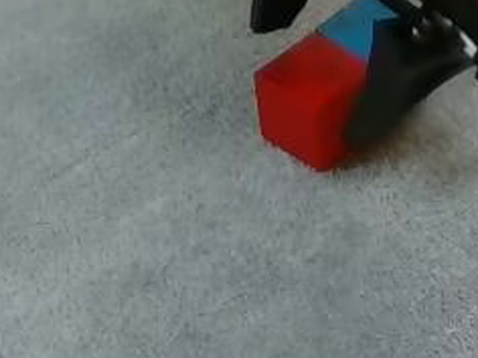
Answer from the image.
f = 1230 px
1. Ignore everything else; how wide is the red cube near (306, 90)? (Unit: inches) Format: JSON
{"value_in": 1.7}
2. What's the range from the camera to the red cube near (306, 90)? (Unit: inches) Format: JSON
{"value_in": 21.3}
